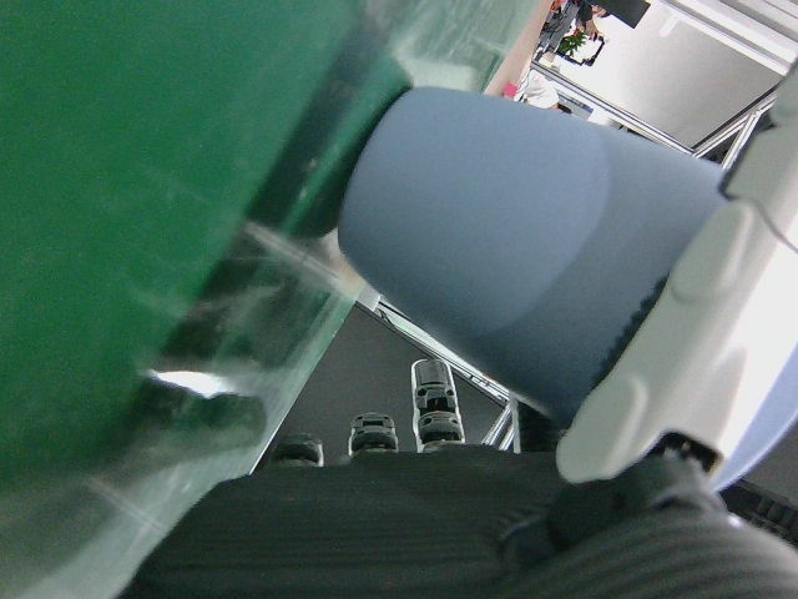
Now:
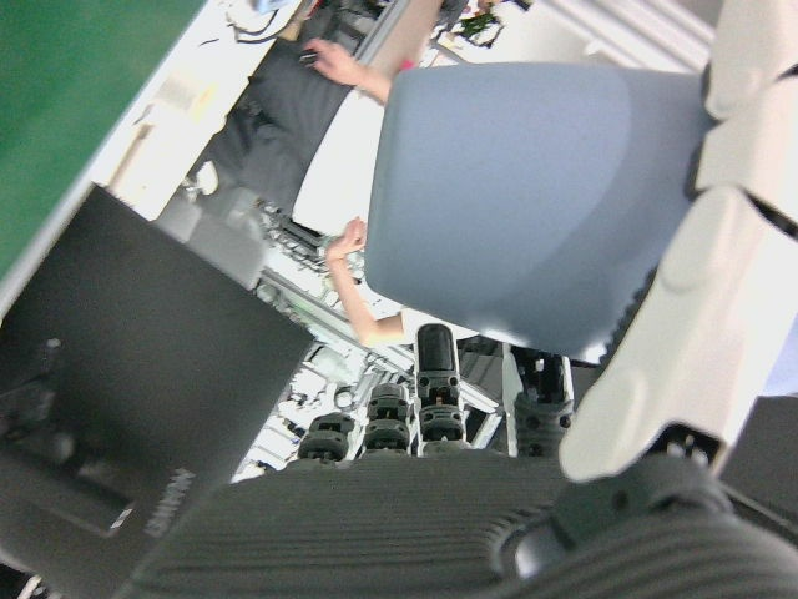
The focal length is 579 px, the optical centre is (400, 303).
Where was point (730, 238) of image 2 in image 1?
moved
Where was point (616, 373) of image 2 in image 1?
on the gripper
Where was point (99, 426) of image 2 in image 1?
hidden
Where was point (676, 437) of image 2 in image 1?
on the gripper
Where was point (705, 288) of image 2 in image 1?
moved
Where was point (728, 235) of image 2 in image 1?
moved
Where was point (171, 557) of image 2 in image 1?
on the gripper
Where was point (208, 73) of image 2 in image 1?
hidden
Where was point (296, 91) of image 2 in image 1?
hidden
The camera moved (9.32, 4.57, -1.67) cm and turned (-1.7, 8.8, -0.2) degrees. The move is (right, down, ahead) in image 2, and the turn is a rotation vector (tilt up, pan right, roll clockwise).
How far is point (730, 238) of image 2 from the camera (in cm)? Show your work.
In image 1: it moved, so can't triangulate
Depth: about 7.2 cm
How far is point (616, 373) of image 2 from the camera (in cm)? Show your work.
In image 1: it moves with the camera, so can't triangulate
Depth: about 7.8 cm
